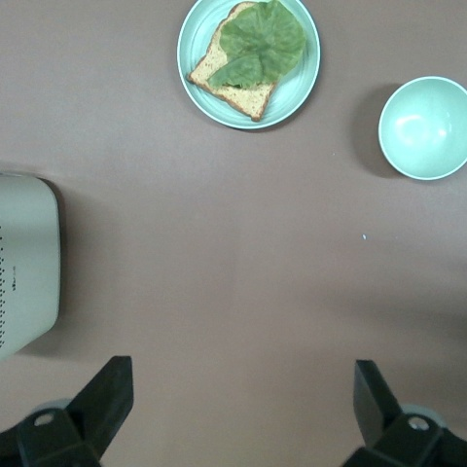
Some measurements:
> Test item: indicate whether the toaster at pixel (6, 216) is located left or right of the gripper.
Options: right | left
left
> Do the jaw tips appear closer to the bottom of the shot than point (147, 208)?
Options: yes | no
yes
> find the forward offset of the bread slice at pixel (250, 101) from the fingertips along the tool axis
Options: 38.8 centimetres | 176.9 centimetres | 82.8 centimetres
38.8 centimetres
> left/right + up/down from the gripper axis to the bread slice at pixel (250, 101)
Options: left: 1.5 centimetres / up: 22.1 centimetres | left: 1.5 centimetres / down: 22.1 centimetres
left: 1.5 centimetres / up: 22.1 centimetres
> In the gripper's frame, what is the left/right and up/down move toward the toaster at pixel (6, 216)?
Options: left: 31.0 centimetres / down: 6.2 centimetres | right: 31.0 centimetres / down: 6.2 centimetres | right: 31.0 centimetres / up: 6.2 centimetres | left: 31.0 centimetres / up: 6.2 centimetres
left: 31.0 centimetres / up: 6.2 centimetres
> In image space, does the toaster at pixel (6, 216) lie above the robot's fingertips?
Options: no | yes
yes
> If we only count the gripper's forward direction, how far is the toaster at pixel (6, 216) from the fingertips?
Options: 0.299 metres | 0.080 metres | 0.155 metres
0.299 metres
